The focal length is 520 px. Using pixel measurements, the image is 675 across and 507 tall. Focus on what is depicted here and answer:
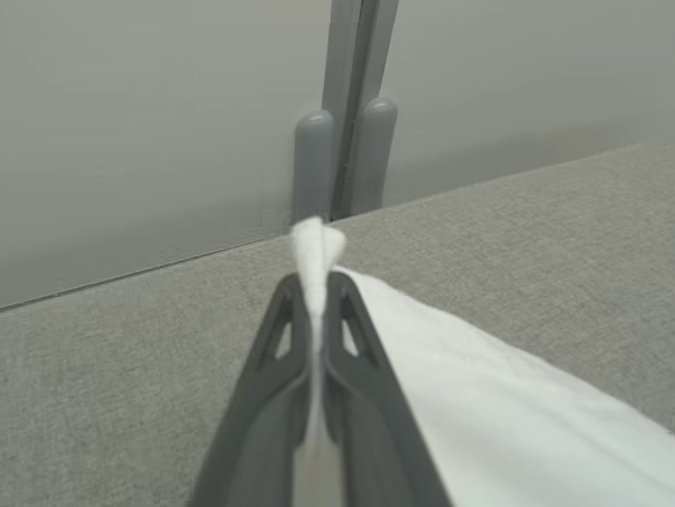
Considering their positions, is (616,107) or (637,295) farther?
(616,107)

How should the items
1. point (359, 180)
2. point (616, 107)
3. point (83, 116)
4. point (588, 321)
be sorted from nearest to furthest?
point (588, 321)
point (83, 116)
point (359, 180)
point (616, 107)

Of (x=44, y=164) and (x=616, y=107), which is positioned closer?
(x=44, y=164)

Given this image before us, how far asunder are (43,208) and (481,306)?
0.398 metres

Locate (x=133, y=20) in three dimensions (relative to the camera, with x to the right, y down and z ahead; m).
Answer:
(-0.144, -0.164, 0.365)

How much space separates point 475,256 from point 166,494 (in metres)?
0.151

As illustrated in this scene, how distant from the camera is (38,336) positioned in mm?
190

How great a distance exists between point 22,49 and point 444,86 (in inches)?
14.79

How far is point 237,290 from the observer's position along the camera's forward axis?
209 millimetres

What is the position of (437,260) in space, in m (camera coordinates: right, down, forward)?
(0.043, 0.003, 0.226)

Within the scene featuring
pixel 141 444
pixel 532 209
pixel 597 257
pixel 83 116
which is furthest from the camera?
pixel 83 116

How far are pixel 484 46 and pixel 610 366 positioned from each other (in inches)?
16.30

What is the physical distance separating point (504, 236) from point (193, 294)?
0.460 ft

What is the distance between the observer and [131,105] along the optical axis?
1.349 feet

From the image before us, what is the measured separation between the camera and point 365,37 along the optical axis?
470 mm

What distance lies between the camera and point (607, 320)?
0.201 m

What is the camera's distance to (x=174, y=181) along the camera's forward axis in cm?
48.2

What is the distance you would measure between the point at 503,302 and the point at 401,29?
34.2 cm

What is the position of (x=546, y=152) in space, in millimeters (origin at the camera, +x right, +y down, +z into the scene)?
(272, -131, 680)

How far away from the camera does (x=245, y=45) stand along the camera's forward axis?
16.30 inches

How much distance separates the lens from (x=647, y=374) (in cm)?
18.4

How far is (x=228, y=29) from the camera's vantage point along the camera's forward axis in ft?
1.305

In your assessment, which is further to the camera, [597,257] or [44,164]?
[44,164]
